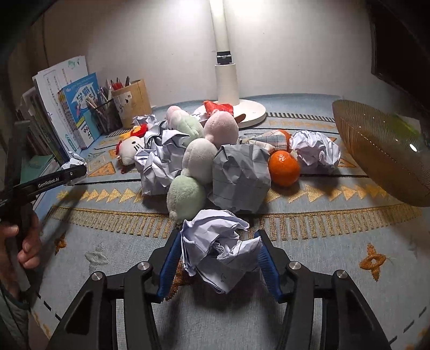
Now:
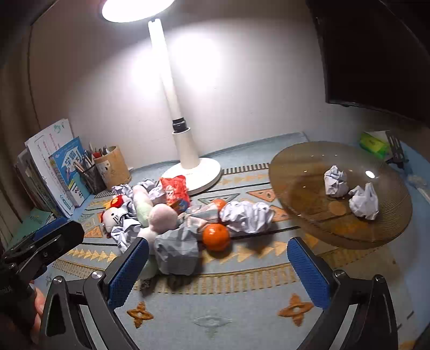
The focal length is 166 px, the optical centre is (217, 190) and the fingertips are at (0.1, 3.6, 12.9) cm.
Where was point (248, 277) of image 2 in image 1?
[324, 220]
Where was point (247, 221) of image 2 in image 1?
[325, 151]
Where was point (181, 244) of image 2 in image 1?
[252, 164]
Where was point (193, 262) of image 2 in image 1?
[264, 194]
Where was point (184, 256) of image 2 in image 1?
[258, 180]
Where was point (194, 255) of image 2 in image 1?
[267, 182]
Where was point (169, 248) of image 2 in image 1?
[242, 164]
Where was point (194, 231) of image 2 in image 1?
[266, 152]
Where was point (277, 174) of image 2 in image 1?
[343, 116]
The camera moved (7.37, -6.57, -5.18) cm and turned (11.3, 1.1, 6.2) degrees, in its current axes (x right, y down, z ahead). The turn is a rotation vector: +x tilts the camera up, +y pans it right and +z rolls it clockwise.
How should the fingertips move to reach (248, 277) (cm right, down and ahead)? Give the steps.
In image 1: (324, 220)
Lens distortion: too large to triangulate
Depth by eye ≈ 19.2 cm
Right of the camera ≈ 4.0 cm
Down from the camera ≈ 11.3 cm
From the fingertips = (right, down, depth) − fingertips = (4.0, 11.3, 19.2) − (0.1, 3.6, 12.9) = (3.9, 7.7, 6.3) cm
Between the fingers? no
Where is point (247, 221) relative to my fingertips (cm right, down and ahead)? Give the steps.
In image 1: (325, 151)
Lens distortion: too large to triangulate
Depth by eye ≈ 21.4 cm
Right of the camera ≈ 4.0 cm
Down from the camera ≈ 4.1 cm
From the fingertips = (right, down, depth) − fingertips = (4.0, 4.1, 21.4) − (0.1, 3.6, 12.9) = (3.9, 0.5, 8.5) cm
Between the fingers? no
